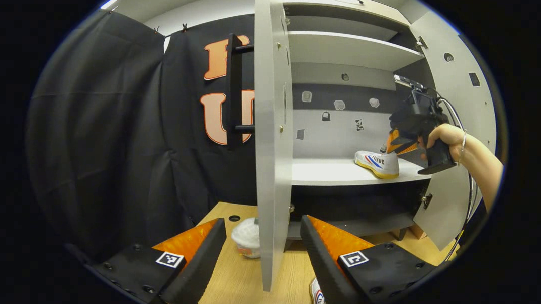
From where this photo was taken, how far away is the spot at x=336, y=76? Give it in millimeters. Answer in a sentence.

That's 548 millimetres.

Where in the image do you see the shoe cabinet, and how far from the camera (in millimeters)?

x=344, y=48, 386 millimetres

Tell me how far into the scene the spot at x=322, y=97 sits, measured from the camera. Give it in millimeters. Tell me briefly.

About 576 millimetres from the camera.

